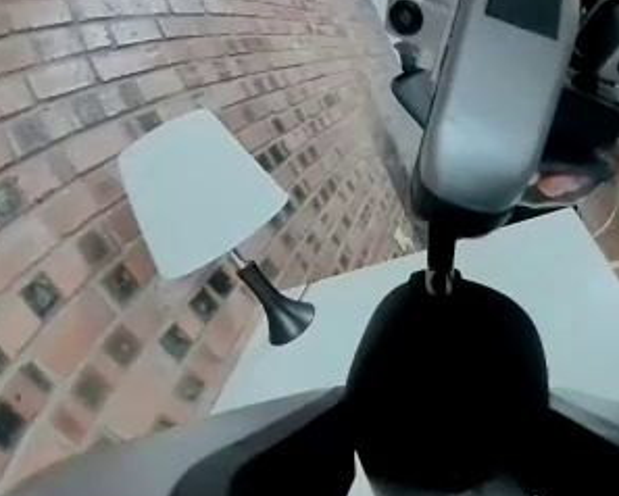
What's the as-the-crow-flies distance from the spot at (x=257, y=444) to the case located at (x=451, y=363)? 5.4 centimeters
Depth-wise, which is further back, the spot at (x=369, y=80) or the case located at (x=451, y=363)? the spot at (x=369, y=80)
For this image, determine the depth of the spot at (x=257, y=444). 7.4 centimeters
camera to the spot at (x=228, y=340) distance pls 57.9 centimeters
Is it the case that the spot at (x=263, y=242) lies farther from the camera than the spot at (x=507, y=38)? yep
